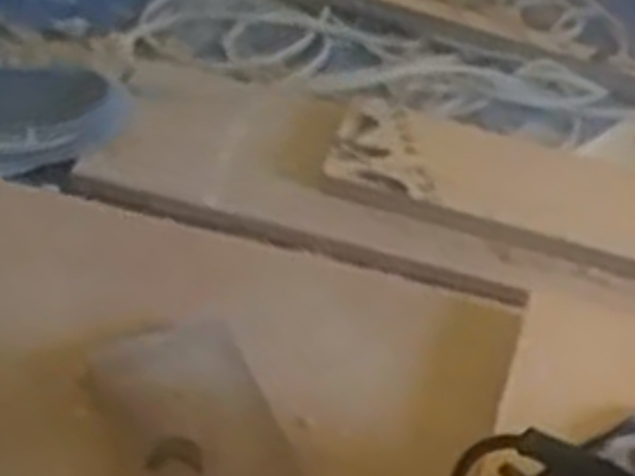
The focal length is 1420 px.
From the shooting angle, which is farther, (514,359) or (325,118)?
(325,118)

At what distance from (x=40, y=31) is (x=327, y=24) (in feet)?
0.823

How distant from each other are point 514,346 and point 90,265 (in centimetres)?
29.7

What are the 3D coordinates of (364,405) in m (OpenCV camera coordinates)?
(0.031, 0.109, 0.921)

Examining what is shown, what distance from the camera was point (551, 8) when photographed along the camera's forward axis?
132.0cm

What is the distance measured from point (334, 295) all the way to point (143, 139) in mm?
207

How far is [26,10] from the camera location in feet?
4.010

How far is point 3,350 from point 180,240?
0.525 feet

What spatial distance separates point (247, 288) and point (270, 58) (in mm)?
295

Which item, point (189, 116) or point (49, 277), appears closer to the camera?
point (49, 277)

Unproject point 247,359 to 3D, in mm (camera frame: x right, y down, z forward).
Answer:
(-46, 80, 936)

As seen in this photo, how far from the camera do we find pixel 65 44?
46.37 inches

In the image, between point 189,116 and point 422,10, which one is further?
point 422,10

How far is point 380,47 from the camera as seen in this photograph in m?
1.259

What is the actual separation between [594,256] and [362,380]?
0.738ft

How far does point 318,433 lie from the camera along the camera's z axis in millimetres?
894

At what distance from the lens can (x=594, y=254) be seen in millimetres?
1055

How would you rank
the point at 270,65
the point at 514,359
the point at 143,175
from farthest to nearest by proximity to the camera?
1. the point at 270,65
2. the point at 143,175
3. the point at 514,359

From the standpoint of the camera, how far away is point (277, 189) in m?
1.063

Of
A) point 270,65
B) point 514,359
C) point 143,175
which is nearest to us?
point 514,359

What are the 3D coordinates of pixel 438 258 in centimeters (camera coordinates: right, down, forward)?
(8.8, 1.5, 103.9)

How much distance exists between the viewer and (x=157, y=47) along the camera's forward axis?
1195mm

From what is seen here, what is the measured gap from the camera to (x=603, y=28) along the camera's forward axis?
1304 mm
